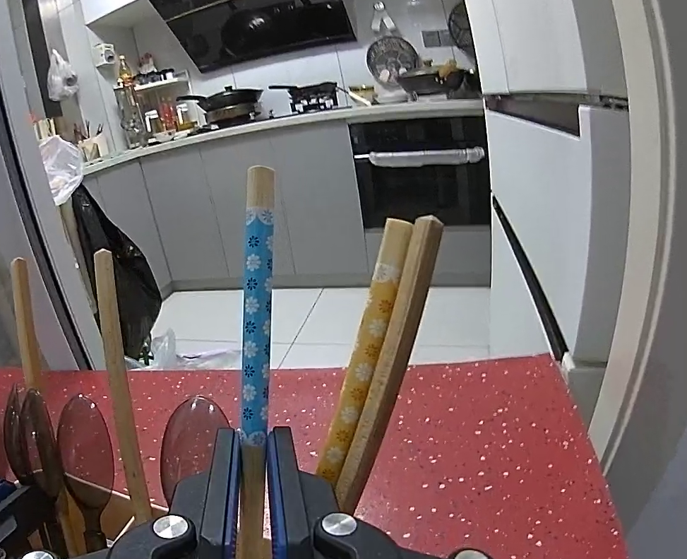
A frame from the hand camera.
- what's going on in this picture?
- a gripper is at a red speckled surface with chopsticks and spoons, and there's a kitchen with grey cabinets, a stove and an oven in the background.
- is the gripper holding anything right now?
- yes, a chopstick with a blue flower pattern
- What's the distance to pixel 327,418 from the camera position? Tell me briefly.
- The range from the camera to pixel 327,418 is 0.380m.
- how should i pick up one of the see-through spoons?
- gently, by its handle
